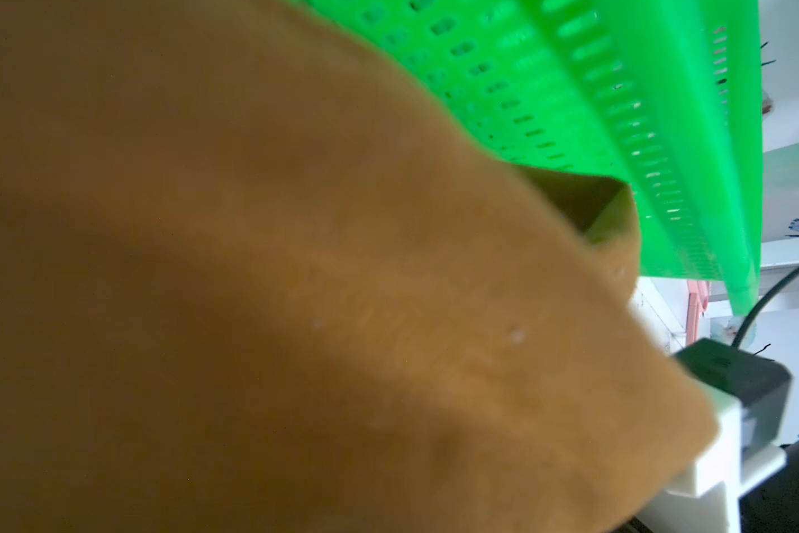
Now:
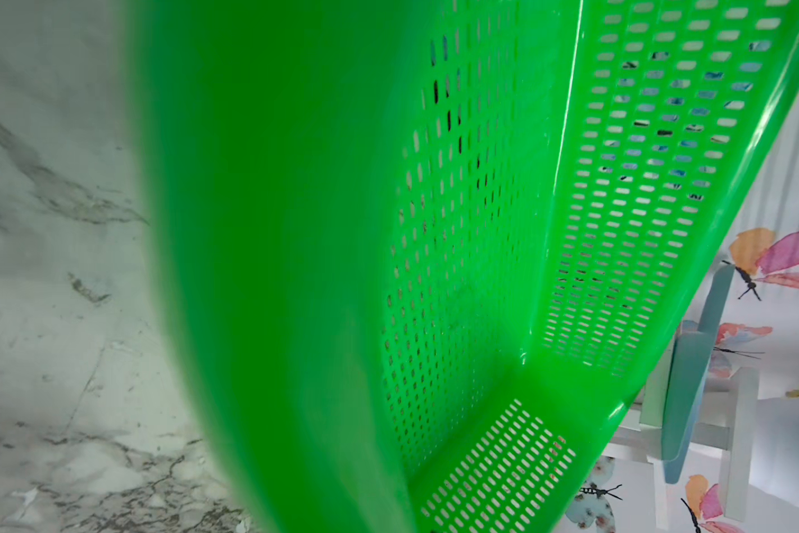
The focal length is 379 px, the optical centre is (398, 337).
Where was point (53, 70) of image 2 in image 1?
out of view
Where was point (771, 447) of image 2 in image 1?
out of view
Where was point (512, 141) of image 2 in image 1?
out of view
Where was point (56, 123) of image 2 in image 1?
out of view
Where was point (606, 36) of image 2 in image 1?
out of view
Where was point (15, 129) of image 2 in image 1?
out of view
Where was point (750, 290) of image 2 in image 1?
out of view
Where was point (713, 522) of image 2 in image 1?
out of view
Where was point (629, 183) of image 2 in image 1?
out of view
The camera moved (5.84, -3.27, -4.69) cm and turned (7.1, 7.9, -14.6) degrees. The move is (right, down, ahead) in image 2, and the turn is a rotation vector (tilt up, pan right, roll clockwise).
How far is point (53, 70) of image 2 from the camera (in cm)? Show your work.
Same point in image 1: out of view, so can't triangulate
Depth ≈ 12.7 cm
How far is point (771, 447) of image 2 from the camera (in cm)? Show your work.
Same point in image 1: out of view, so can't triangulate
Depth ≈ 40.5 cm
